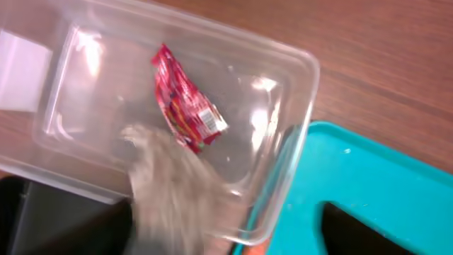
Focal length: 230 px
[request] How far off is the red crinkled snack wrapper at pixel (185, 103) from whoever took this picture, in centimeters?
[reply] I'd say 27.3 centimeters.
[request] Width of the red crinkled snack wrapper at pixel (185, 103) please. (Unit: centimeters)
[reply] Close to 5.0 centimeters.
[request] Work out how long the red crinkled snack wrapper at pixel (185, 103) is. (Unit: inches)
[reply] 4.1 inches.
